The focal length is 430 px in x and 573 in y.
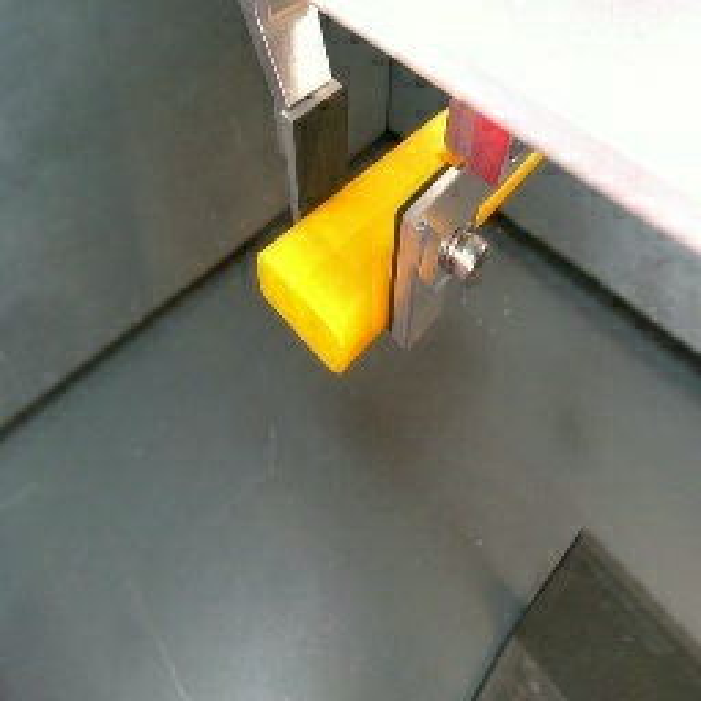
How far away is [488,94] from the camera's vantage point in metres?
0.07

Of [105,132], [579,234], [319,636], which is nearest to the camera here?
[319,636]

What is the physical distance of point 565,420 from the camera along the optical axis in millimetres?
209

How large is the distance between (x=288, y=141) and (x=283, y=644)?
0.459ft

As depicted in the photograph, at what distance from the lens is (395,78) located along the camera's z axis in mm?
306

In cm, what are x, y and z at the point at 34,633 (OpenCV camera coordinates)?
(-12.4, 8.5, 17.0)

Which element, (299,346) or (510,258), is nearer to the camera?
(299,346)

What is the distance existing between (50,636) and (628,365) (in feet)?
0.93

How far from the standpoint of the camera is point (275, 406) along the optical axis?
21.6 cm

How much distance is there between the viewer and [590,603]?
145mm

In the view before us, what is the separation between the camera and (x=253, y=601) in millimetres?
174

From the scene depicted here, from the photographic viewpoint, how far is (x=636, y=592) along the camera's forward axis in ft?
0.46

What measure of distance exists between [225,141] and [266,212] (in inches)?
1.51

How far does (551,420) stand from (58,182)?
26.0 centimetres

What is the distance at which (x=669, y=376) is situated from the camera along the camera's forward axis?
21.9 cm

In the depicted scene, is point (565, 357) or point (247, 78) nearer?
point (565, 357)

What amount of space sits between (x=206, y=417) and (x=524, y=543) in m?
0.15

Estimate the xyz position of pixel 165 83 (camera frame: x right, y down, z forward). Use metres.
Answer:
(-0.096, -0.109, 0.231)

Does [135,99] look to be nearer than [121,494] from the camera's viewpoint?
No

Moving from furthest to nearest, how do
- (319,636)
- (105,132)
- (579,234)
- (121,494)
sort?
(579,234)
(105,132)
(121,494)
(319,636)

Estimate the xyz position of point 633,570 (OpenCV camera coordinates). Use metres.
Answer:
(0.122, 0.069, 0.177)

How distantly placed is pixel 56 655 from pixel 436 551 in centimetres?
15.6

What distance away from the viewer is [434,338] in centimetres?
23.4
